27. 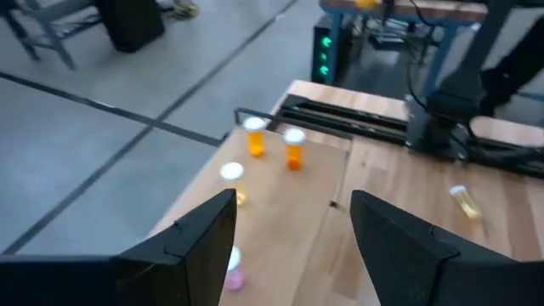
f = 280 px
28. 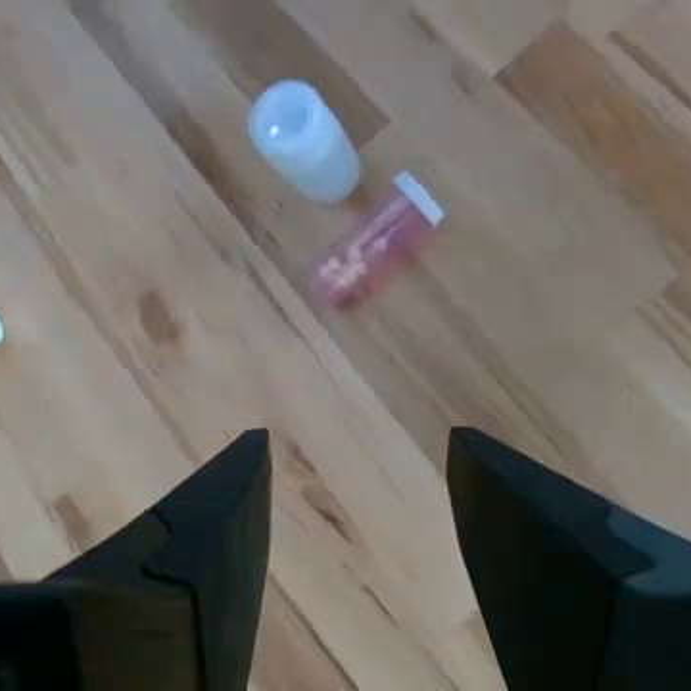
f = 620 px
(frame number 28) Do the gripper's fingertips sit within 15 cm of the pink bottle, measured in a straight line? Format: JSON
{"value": false}

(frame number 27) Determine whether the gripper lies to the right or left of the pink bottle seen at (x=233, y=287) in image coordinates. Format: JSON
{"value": "right"}

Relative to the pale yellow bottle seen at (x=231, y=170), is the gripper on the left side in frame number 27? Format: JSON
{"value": false}

